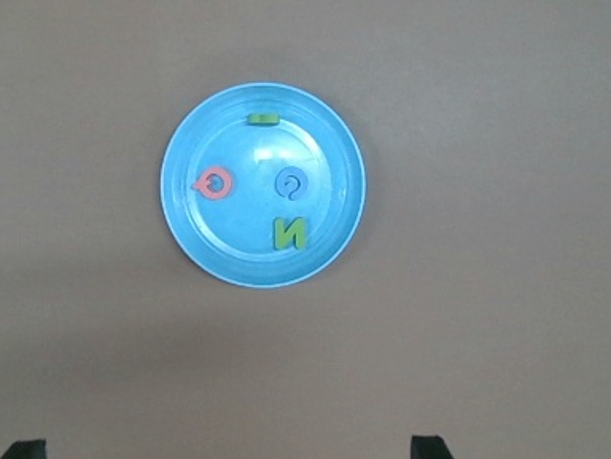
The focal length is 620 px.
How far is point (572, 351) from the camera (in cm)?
62.7
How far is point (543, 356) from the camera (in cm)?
62.8
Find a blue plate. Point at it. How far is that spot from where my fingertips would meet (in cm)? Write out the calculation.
Where the fingertips would meet: pixel (229, 448), depth ≈ 16.4 cm
Blue plate: pixel (263, 166), depth ≈ 61.2 cm
Ahead = object depth - fingertip depth = 61.2 - 16.4 = 44.8 cm
Right of the fingertips ≈ 0.5 cm
Down from the fingertips ≈ -11.7 cm
Total distance = √(ahead² + right² + down²) = √(44.8² + 0.5² + (-11.7)²) = 46.3 cm
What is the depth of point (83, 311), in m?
0.632
